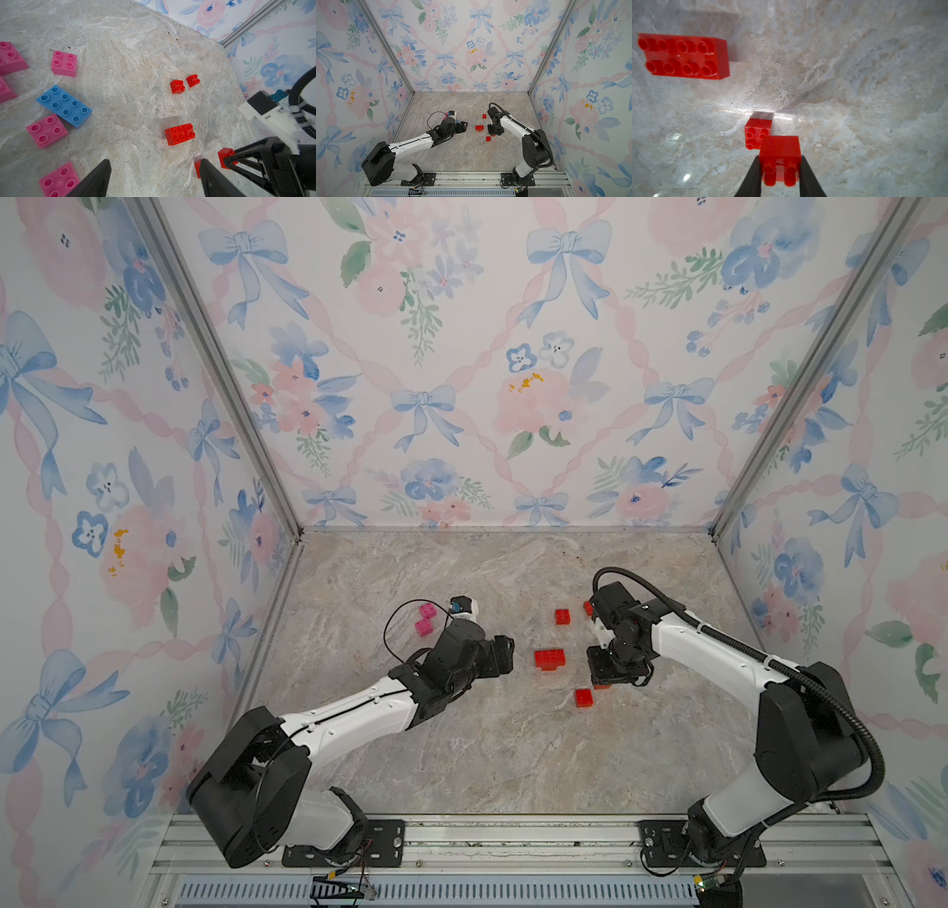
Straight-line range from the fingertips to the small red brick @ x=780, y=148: 0.7 inches.
